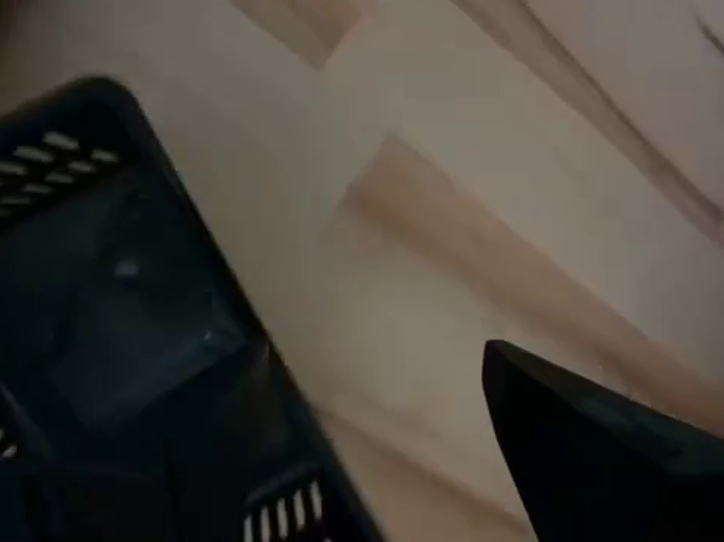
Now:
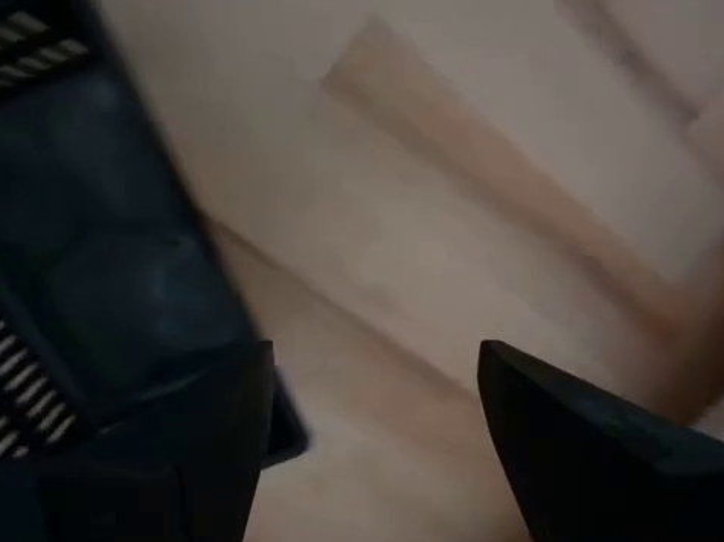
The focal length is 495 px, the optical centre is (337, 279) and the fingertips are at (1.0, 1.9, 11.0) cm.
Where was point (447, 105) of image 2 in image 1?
[470, 217]
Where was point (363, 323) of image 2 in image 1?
[392, 450]
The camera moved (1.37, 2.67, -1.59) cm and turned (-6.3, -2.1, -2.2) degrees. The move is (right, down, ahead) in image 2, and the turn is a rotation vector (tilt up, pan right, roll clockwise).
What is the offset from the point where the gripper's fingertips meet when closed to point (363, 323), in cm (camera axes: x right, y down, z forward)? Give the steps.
Match in image 1: (392, 450)
Lens distortion: small
Without the rotation = (392, 450) rotated by (6.3, 2.1, 2.2) degrees = (403, 394)
Parallax in y = 394 − 323 = 71 px
Pixels from centre = 394 − 279 = 115 px
Depth = (focal length × move down − pixels from centre × move ahead) / parallax = (495 × 2.67 − 115 × (-1.59)) / 71 = (1321.65 − (-182.85)) / 71 = 1504.5 / 71 = 21.2 cm
Right of the camera = (x − centre x) × depth / focal length = (363 − 337) × 21.2 / 495 = 1.1 cm
Down from the camera = (y − centre y) × depth / focal length = (323 − 279) × 21.2 / 495 = 1.9 cm
From the fingertips = (right, down, depth) − fingertips = (1.1, 1.9, 21.2) − (1.0, 1.9, 11.0) = (0.1, 0.0, 10.2) cm
Between the fingers? no
